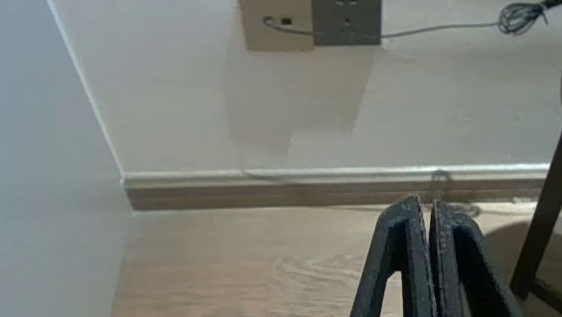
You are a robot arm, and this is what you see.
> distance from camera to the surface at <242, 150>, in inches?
40.6 inches
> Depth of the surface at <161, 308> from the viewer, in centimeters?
100.1 centimeters
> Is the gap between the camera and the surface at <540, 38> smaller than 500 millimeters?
no
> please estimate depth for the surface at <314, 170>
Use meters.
1.060 meters
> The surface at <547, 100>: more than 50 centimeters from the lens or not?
yes
